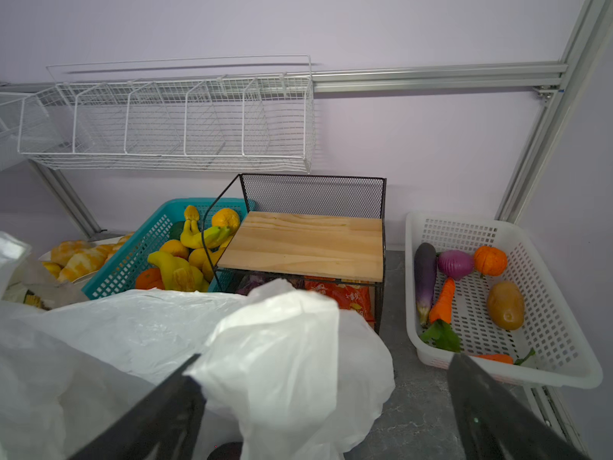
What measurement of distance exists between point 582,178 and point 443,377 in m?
0.401

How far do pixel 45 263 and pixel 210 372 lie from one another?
903 mm

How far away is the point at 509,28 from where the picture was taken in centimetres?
39.7

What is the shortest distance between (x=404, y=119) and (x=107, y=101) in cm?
64.6

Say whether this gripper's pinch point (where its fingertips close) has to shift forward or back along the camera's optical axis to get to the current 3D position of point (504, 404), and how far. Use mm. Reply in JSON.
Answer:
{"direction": "back", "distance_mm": 30}

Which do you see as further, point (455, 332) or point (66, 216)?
point (66, 216)

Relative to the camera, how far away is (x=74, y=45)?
0.552 m

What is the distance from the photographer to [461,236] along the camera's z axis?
607mm

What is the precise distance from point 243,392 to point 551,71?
623mm

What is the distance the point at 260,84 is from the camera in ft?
1.677

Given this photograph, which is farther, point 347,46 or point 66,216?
point 66,216

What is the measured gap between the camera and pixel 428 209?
2.089 feet

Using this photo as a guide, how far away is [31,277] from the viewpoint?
0.388m

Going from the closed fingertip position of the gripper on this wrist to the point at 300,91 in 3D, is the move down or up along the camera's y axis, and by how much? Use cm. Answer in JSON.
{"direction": "up", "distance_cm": 30.3}

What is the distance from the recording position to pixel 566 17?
0.374 meters

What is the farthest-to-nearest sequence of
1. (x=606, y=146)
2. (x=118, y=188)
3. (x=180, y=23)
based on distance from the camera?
(x=118, y=188) > (x=180, y=23) > (x=606, y=146)

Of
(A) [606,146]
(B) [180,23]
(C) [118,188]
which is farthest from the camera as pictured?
(C) [118,188]

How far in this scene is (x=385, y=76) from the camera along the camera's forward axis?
1.506ft

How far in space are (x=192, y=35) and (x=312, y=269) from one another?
46.9cm

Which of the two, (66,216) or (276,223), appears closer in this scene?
(276,223)

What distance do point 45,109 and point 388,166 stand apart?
2.566 feet

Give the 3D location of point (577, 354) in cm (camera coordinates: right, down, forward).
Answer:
(40.3, 17.2, 35.3)

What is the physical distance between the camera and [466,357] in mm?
85

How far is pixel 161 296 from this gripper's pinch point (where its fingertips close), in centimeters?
17.5

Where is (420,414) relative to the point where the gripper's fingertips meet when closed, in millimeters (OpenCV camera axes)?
(177, 230, 314)

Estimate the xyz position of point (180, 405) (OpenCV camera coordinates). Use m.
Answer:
(-0.037, 0.049, 0.082)

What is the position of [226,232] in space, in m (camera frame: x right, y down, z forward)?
(-0.193, 0.005, 0.654)
